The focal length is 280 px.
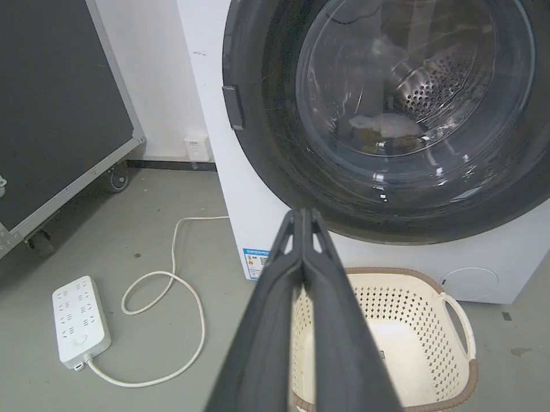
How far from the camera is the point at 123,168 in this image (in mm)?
1222

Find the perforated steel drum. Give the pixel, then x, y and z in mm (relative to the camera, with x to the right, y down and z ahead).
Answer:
(440, 86), at (235, -171, 369)

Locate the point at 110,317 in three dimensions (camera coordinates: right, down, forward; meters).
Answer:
(-0.399, 0.274, 0.725)

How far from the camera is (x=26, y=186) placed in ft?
2.610

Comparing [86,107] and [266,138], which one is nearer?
[266,138]

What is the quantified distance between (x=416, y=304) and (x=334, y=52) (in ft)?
1.593

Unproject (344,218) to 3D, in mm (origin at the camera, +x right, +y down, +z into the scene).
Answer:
(117, 23, 466)

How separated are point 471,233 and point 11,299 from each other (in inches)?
44.59

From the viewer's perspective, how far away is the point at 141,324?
2.286 feet

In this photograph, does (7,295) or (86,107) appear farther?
(86,107)

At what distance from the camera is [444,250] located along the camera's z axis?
1.668ft

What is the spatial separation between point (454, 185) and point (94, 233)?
42.92 inches

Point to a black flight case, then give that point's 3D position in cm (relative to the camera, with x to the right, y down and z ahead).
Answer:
(28,114), at (-65.6, -24.5, 78.2)

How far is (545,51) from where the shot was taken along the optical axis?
27.3cm

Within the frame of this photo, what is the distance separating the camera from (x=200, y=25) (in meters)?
0.378

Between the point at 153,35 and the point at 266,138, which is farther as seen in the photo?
the point at 153,35

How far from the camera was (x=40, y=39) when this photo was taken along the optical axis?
2.558 ft

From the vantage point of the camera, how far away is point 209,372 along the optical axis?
576 millimetres

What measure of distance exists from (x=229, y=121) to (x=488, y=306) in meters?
0.690
